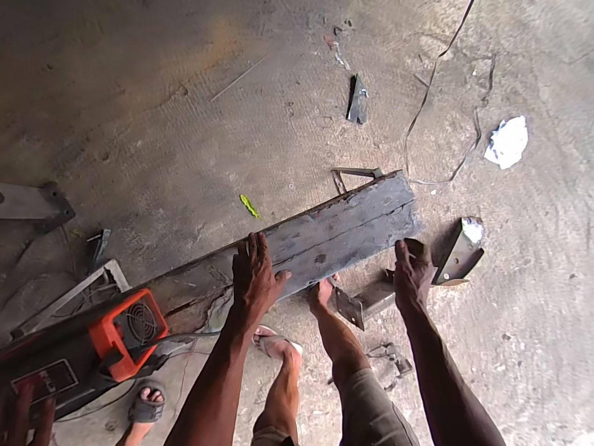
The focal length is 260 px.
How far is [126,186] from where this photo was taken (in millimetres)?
947

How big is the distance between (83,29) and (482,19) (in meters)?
1.579

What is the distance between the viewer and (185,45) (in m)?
0.964

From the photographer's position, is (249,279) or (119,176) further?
(119,176)

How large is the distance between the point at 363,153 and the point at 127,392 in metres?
1.333

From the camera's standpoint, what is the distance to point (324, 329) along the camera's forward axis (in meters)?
0.814

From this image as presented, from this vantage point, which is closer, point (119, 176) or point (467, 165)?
point (119, 176)

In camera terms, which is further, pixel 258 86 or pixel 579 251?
pixel 579 251

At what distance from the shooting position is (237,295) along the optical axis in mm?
457

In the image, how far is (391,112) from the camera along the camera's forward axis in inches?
41.96

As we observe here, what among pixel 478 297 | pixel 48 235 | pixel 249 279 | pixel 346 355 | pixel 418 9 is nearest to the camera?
pixel 249 279

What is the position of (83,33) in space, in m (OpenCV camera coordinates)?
(-0.768, -0.681, 0.928)

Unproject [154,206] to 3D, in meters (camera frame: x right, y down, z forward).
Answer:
(-0.529, -0.062, 0.961)

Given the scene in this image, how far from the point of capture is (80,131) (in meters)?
0.929

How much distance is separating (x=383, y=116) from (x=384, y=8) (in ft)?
1.437

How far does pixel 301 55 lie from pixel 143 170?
744 mm

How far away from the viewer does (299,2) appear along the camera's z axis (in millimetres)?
1002

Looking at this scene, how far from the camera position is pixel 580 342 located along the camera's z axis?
1.415 m

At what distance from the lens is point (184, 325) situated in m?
0.570

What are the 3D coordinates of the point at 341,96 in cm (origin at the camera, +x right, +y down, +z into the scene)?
(18.0, -50.7, 103.5)

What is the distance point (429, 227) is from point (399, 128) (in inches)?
17.53

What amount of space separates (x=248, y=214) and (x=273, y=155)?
252mm

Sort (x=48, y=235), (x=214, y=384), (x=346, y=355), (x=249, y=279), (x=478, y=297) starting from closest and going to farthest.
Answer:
(x=214, y=384), (x=249, y=279), (x=346, y=355), (x=48, y=235), (x=478, y=297)
